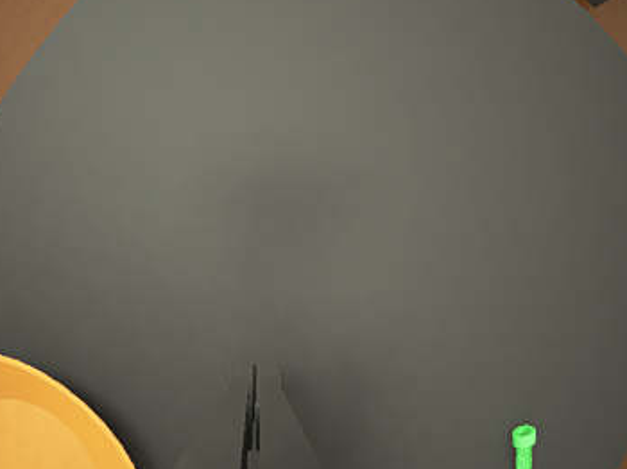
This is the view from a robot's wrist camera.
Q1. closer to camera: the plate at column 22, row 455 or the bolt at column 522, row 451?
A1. the plate

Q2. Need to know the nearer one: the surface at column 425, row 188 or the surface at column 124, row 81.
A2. the surface at column 124, row 81

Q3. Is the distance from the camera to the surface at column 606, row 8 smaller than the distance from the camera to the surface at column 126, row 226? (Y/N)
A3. N

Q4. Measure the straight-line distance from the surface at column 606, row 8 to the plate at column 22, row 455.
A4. 238.7 centimeters

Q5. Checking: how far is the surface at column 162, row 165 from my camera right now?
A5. 17.9 centimeters

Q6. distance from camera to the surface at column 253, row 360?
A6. 18.6 centimeters

